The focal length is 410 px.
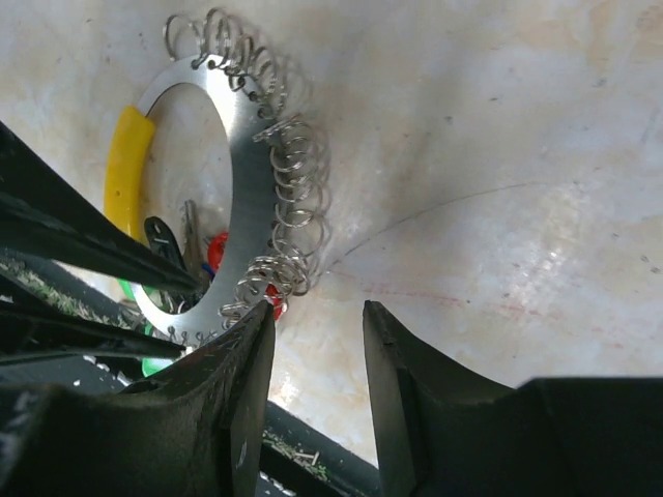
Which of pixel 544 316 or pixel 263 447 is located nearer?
pixel 544 316

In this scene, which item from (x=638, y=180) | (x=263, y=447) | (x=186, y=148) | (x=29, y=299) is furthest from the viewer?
(x=29, y=299)

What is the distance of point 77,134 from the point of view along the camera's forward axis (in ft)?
0.68

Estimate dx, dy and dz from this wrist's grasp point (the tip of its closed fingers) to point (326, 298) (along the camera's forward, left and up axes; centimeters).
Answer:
(3.6, -0.2, -0.1)

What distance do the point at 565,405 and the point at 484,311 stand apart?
0.456 feet

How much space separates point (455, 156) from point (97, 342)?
0.14 metres

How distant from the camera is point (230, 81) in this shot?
17.5 cm

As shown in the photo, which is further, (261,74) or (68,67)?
(68,67)

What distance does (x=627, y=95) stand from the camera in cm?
13.5

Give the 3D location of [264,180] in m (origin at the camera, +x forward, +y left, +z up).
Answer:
(0.177, 0.029, 0.031)

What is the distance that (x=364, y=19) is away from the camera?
6.08 inches

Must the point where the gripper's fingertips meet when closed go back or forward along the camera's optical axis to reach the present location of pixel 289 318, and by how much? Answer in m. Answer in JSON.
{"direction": "forward", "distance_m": 0.044}

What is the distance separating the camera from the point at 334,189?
0.17m

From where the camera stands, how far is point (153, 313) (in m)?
0.21

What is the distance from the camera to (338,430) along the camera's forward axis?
0.651ft

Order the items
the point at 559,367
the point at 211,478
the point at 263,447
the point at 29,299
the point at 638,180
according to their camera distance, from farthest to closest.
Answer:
1. the point at 29,299
2. the point at 263,447
3. the point at 559,367
4. the point at 638,180
5. the point at 211,478

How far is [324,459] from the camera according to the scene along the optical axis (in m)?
0.22

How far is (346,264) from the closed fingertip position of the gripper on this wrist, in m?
0.03

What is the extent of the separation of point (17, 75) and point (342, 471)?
0.27m

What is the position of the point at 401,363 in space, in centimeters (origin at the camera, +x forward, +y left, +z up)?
(8.7, -1.5, -2.4)

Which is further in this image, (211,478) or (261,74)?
(261,74)

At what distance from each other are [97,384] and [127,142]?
0.15 metres

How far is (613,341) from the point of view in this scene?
15.3 centimetres

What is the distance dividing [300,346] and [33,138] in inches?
7.19

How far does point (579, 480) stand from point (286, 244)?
6.30 inches

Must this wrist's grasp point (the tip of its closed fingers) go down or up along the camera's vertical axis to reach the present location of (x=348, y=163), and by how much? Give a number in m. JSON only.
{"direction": "up", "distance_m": 0.057}

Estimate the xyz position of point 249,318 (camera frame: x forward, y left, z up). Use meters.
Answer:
(0.119, 0.024, -0.019)
